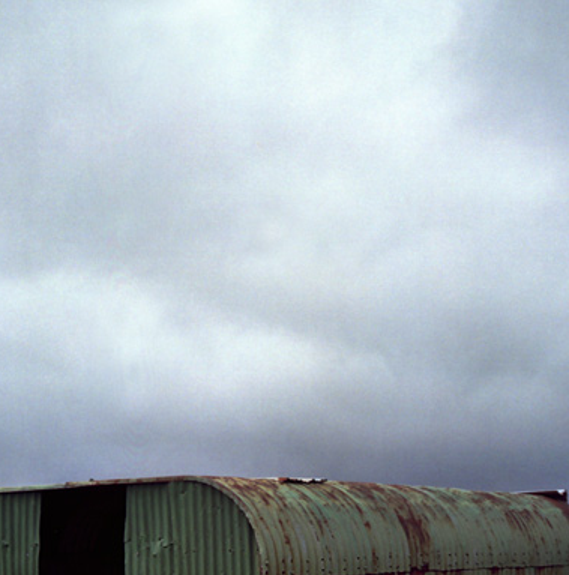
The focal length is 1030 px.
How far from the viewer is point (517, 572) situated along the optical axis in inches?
747

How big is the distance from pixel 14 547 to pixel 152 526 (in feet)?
8.25

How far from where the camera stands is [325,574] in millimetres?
14076

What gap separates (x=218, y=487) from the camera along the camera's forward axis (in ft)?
44.2

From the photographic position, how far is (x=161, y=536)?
45.6 ft

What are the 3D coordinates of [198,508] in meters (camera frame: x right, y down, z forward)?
(-1.15, 2.96, 13.65)

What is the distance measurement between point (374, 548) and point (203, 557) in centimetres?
311

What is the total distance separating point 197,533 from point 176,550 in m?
0.42

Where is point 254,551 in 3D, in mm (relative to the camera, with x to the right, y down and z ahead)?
(-386, 3402, 13050)

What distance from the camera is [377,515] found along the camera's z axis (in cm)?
1601

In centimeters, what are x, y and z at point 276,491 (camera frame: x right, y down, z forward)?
(-11, 290, 1450)

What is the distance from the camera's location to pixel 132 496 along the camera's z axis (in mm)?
14279

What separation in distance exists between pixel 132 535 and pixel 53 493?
158 centimetres

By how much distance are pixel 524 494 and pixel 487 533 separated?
3366mm

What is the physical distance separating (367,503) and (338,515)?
3.89 ft

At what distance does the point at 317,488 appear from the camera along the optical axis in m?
15.6

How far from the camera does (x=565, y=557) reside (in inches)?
814

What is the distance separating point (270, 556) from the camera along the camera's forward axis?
42.9 ft
